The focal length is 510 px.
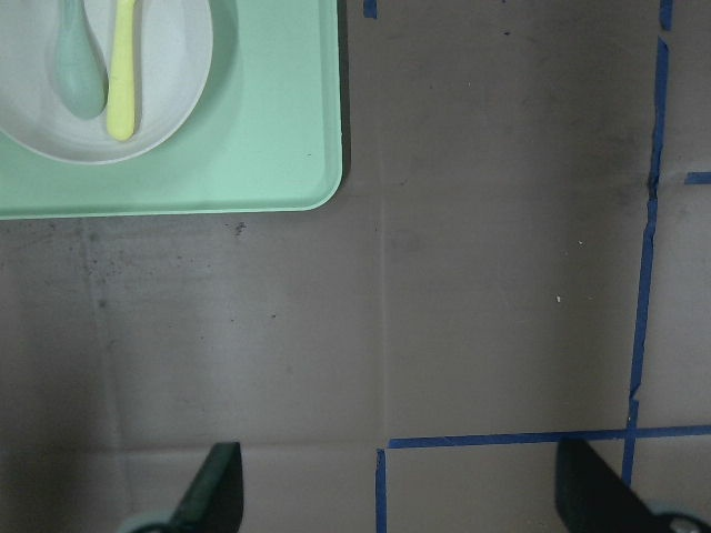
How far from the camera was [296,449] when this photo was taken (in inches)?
18.96

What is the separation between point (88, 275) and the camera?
1.450 ft

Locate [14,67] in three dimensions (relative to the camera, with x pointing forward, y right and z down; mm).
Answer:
(403, -275, -155)

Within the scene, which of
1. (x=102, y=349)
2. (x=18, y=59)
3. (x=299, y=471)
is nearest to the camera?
(x=18, y=59)

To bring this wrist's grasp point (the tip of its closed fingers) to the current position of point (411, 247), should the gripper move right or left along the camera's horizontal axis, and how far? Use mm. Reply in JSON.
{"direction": "right", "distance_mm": 32}

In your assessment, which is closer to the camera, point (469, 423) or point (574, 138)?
point (574, 138)

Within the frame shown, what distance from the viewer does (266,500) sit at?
492mm

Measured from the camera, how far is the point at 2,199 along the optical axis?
42.3 cm

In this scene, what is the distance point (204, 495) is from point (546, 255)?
392mm

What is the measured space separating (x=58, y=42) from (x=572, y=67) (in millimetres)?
411

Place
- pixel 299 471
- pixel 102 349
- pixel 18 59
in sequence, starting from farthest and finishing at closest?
pixel 299 471 → pixel 102 349 → pixel 18 59

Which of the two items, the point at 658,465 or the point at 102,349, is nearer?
the point at 102,349

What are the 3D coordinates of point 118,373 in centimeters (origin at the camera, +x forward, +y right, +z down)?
(46.1, -21.9, 10.0)

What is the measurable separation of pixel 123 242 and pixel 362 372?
0.24 metres

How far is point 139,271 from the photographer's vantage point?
1.451 ft

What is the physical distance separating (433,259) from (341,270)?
8.1 centimetres

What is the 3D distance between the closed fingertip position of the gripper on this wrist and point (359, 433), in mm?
336

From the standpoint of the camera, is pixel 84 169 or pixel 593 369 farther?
pixel 593 369

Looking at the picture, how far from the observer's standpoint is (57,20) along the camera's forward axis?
398 mm

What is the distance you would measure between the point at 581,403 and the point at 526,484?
0.317 feet

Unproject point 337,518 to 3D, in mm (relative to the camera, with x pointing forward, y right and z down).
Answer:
(498, -24, 248)

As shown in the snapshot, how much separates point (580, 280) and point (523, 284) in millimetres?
51

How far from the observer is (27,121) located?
1.353 feet

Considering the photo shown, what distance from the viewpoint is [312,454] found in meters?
0.48

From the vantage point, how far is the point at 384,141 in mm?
426

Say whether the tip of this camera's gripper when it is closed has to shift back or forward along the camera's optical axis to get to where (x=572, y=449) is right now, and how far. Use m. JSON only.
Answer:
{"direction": "back", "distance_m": 0.024}

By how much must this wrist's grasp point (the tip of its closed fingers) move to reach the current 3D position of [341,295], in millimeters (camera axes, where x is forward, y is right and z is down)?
(293, -29, -31)
